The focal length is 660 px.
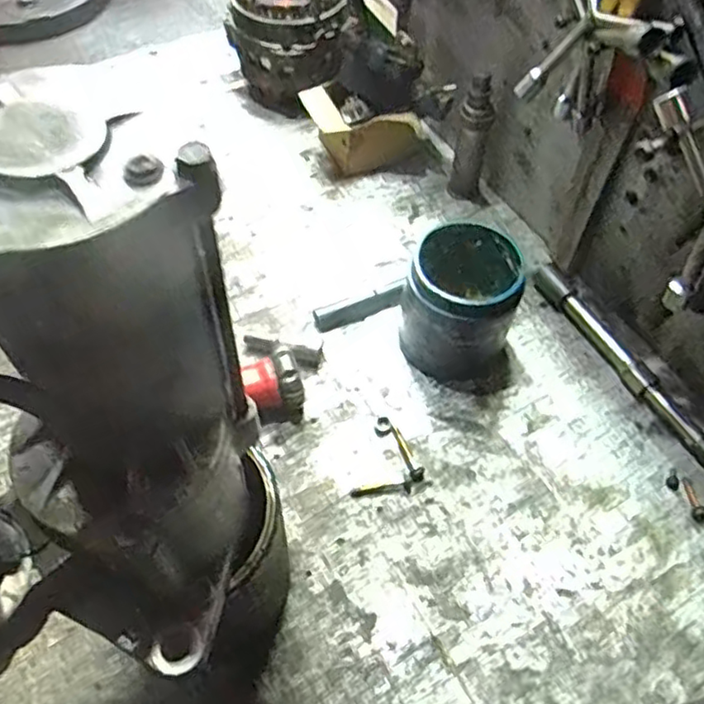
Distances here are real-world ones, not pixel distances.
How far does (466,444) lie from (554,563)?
0.109m

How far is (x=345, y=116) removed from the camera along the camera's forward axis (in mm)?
653

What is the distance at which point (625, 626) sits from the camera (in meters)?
0.454

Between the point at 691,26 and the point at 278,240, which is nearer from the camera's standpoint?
the point at 691,26

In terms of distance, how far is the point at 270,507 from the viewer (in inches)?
14.09

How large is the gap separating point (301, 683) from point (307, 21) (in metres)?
0.609

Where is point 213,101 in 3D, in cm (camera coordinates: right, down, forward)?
(-16.2, -29.4, 77.0)

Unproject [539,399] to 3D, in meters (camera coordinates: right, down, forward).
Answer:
(0.158, 0.040, 0.554)

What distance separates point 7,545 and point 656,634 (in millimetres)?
413

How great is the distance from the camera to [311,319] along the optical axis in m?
0.595

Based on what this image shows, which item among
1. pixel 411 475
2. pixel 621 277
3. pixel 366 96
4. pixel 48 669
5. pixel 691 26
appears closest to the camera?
pixel 691 26

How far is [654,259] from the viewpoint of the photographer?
539mm

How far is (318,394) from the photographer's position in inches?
21.60

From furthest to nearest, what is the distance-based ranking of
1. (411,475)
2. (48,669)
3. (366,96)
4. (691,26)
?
(366,96)
(411,475)
(48,669)
(691,26)

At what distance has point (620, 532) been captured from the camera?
1.612 feet

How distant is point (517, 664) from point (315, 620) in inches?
5.44

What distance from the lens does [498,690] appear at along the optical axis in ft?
1.407

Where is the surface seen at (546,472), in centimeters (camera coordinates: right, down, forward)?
(15.3, 9.5, 51.7)

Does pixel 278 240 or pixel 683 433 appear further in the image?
pixel 278 240

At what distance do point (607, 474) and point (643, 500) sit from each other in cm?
3.1

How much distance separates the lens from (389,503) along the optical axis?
19.62 inches

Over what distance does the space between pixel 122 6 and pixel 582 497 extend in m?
0.885

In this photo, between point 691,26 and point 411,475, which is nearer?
point 691,26
